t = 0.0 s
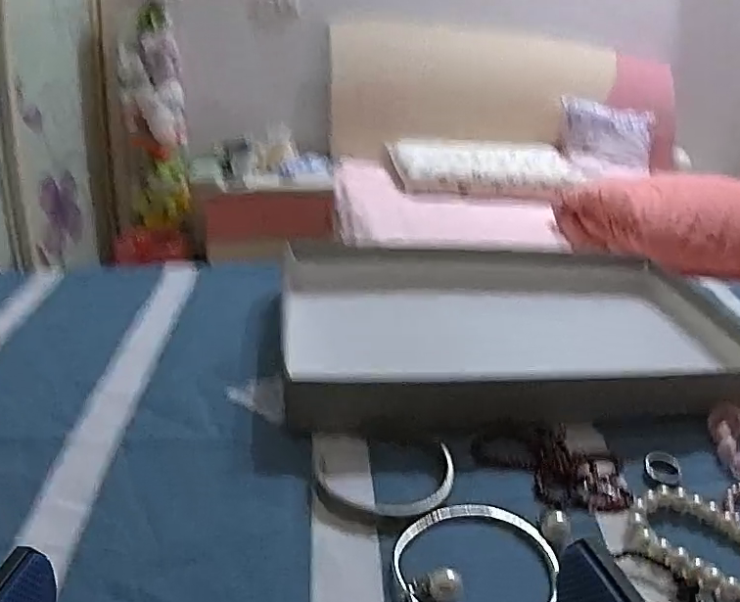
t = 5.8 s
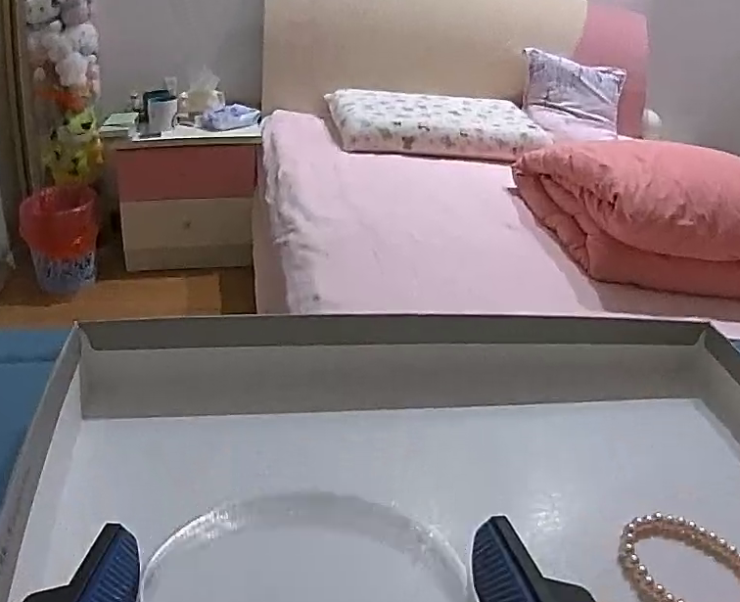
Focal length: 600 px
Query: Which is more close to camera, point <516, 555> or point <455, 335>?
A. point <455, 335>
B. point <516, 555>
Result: B
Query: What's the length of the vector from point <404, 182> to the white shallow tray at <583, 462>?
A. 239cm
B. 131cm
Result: B
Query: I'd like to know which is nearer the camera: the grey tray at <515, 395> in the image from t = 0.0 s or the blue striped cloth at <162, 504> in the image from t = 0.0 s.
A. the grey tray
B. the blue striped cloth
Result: B
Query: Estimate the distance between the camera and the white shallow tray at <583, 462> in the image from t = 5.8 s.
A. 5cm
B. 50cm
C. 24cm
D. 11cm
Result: C
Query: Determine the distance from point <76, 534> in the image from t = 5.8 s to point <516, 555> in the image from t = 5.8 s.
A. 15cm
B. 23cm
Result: A
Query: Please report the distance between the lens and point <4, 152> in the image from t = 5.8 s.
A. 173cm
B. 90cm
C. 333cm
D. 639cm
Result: A
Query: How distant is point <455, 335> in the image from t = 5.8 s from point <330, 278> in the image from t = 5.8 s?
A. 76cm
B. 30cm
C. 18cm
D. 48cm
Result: A
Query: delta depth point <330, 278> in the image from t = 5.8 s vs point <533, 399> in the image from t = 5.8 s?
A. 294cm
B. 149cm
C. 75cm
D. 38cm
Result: C
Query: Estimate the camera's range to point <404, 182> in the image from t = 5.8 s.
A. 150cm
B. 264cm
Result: A
